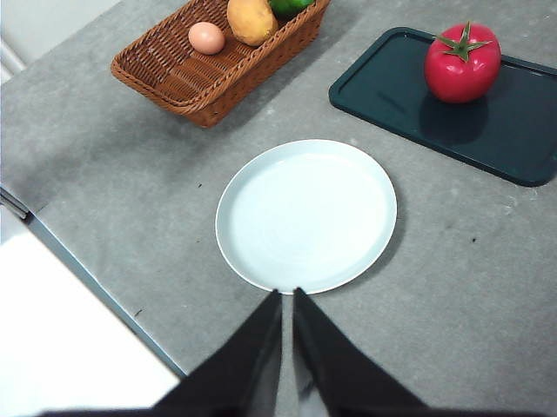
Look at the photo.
1. Set the gripper width for the egg: how wide is it? [centimetres] Digits only.
5.1
2. I want to know how far the dark tray is from the camera. [centimetres] Digits only.
41.8
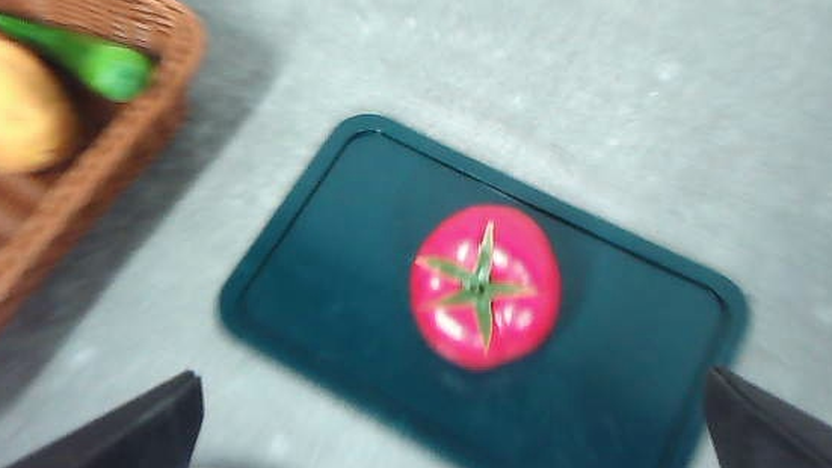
3. Set the gripper width for the tray: how wide is it? [centimetres] Digits only.
15.4
4. I want to know how far the tray is from the camera. [centimetres] Digits only.
39.1
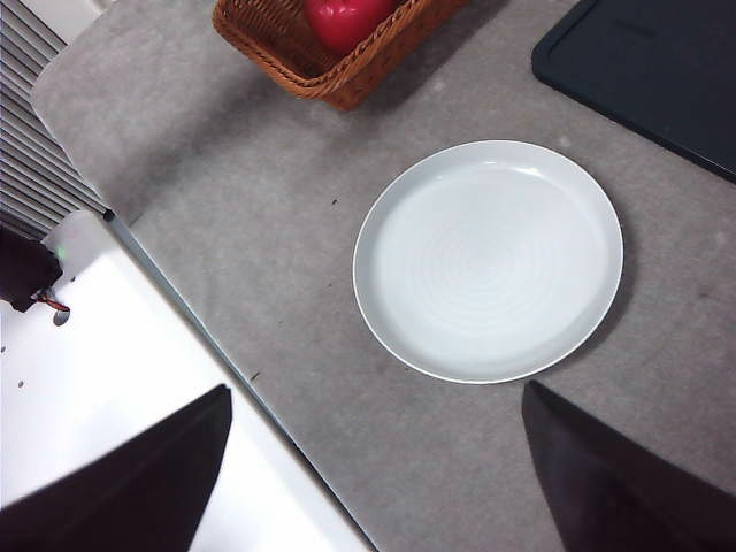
5. Set the gripper width for the white plate: how wide is it? [centimetres] Digits only.
18.6
6. I want to know how far the white plate is from the camera. [centimetres] Digits only.
37.2
